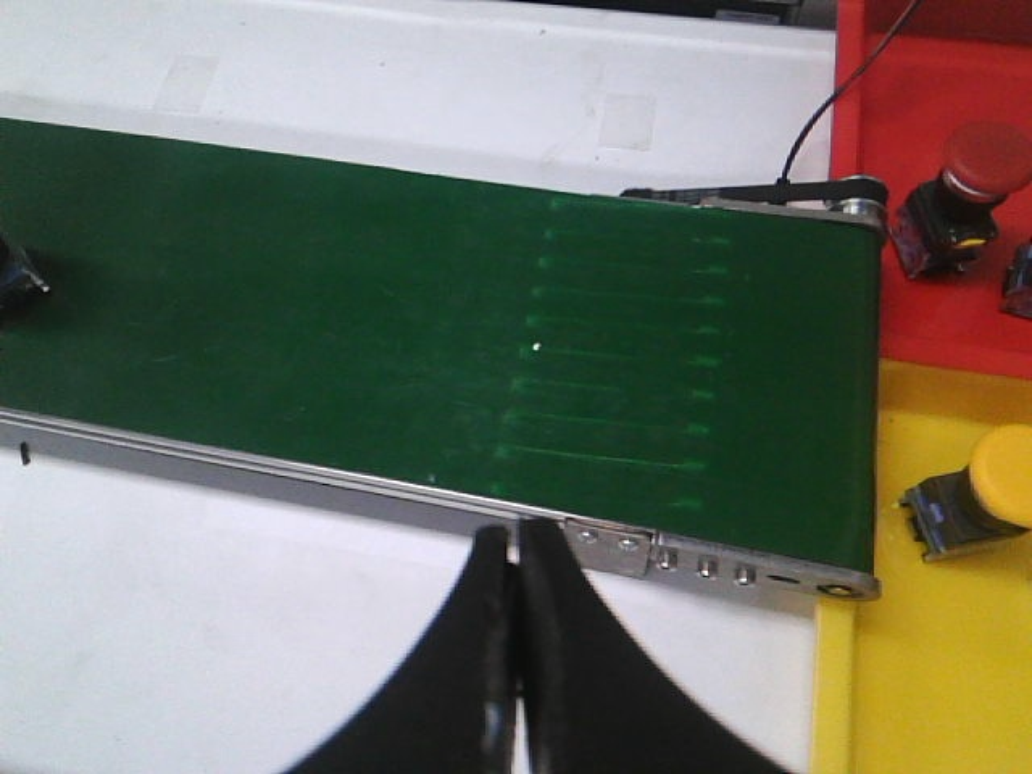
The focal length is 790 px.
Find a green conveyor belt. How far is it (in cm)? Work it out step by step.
Position in the image: (642, 363)
Opposite edges: (46, 297), (874, 400)
Size in pixels = √((874 − 46)² + (400 − 297)²) = 834 px
Physical size ≈ 35.3 cm
Depth = focal length × physical size ÷ size in pixels = 790 × 35.3 ÷ 834 = 33.4 cm
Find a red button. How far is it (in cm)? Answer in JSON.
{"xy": [987, 153], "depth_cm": 34.4}
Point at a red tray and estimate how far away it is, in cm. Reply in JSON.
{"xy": [958, 68], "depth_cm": 46.1}
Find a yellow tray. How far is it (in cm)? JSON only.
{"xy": [923, 686], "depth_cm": 32.7}
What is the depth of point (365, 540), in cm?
37.2
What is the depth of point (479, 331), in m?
0.334
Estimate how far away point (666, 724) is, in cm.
6.6
